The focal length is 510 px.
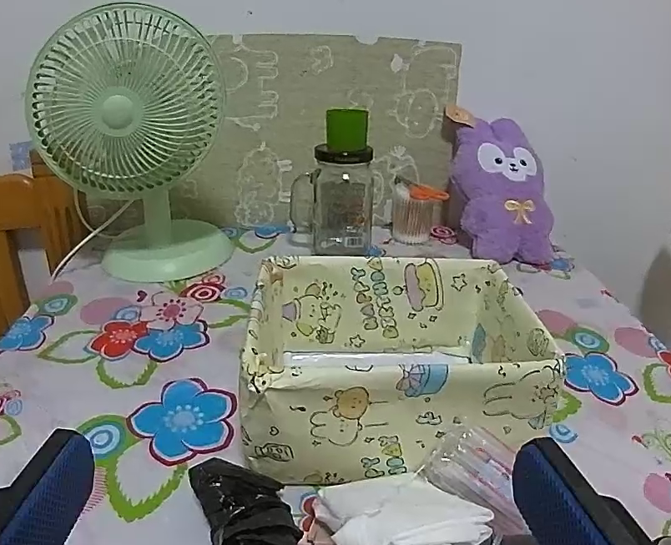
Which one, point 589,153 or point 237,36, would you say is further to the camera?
point 589,153

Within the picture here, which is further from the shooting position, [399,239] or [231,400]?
[399,239]

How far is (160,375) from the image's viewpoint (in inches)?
16.46

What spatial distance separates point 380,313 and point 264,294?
10.7 cm

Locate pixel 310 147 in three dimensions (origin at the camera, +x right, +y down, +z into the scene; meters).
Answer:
(-0.035, -0.180, 0.727)

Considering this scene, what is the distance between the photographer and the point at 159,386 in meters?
0.41

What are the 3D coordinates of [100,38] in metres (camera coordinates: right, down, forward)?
(-0.227, -0.233, 0.431)

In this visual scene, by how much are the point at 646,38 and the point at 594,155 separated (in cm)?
23.6

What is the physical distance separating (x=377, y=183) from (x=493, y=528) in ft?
1.91

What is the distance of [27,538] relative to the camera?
7.0 cm

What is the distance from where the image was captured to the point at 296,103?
2.293ft

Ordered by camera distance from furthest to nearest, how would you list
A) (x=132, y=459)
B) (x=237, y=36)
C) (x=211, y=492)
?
(x=237, y=36) → (x=132, y=459) → (x=211, y=492)

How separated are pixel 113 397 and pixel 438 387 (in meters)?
0.27

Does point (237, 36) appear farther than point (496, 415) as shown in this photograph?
Yes

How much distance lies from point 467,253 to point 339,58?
12.77 inches

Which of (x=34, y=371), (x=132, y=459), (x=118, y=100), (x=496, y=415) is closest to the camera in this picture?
(x=496, y=415)

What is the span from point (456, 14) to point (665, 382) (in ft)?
1.82

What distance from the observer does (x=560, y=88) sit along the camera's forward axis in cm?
72.0

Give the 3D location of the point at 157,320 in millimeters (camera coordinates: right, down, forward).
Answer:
(-182, 49, 503)

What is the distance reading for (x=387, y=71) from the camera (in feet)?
2.27

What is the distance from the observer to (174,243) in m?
0.63

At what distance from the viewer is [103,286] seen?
565 millimetres

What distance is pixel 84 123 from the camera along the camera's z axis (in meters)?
0.46
